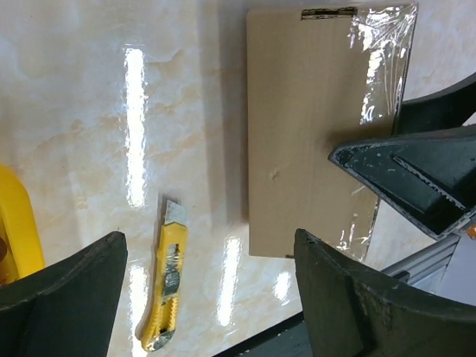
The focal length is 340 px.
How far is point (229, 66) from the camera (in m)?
0.243
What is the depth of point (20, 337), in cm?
6.8
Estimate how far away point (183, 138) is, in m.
0.246
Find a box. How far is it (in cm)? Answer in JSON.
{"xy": [327, 66], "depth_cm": 21.4}
